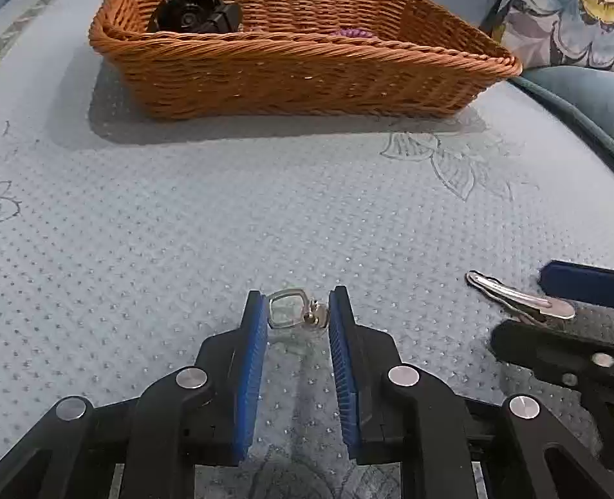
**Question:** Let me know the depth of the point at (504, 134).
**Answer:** Approx. 29.0 centimeters.

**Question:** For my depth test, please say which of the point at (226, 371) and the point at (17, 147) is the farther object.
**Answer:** The point at (17, 147).

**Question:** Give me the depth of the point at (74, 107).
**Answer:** Approx. 21.4 centimeters.

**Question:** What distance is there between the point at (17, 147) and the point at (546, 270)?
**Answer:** Approx. 29.8 centimeters.

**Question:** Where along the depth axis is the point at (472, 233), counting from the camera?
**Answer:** Approx. 19.2 centimeters.

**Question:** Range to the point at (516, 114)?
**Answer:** Approx. 34.1 centimeters.

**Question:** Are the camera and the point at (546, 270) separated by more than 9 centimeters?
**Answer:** Yes.

